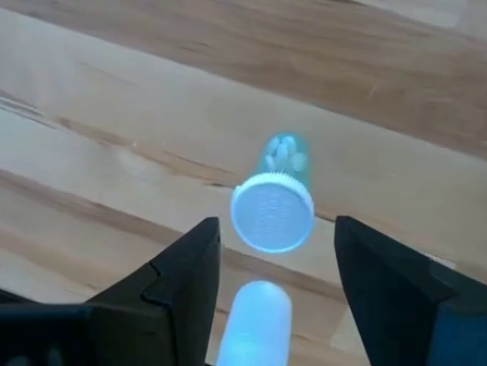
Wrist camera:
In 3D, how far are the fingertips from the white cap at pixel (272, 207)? 0.9 centimetres
